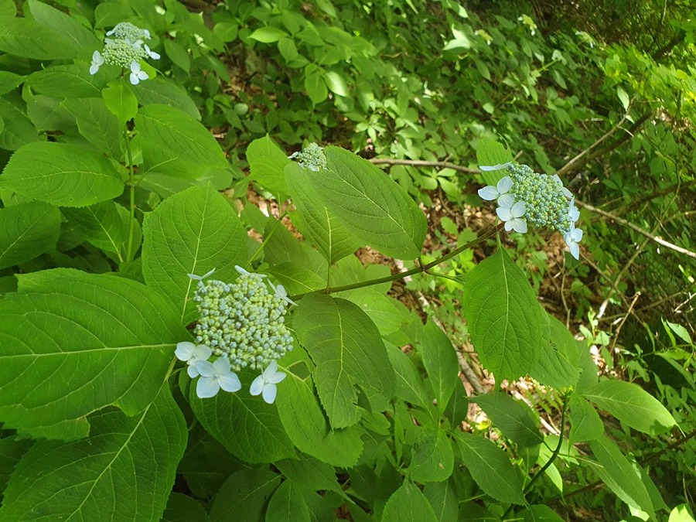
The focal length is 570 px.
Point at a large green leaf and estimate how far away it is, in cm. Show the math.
Pixel: (192, 244)
Edges: (165, 297), (216, 192)
Span in pixels = sqrt((216 - 165)^2 + (297 - 192)^2) = 117 px
Actual span: about 9.2 cm
Distance = focal length * actual span / span in pixels = 570 * 9.2 / 117 = 44.8 cm
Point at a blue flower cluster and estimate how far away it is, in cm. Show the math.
Pixel: (534, 203)
Edges: (481, 168), (581, 231)
Span in pixels = sqrt((581 - 481)^2 + (231 - 168)^2) = 118 px
Actual span: about 9.5 cm
Distance = focal length * actual span / span in pixels = 570 * 9.5 / 118 = 45.9 cm
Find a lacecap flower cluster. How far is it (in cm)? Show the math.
Pixel: (237, 335)
Edges: (225, 390), (251, 273)
Span in pixels = sqrt((251 - 225)^2 + (390 - 273)^2) = 120 px
Actual span: about 8.1 cm
Distance = focal length * actual span / span in pixels = 570 * 8.1 / 120 = 38.5 cm
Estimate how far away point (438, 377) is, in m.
0.651
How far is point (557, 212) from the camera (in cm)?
46.8
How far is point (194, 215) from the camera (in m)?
0.462
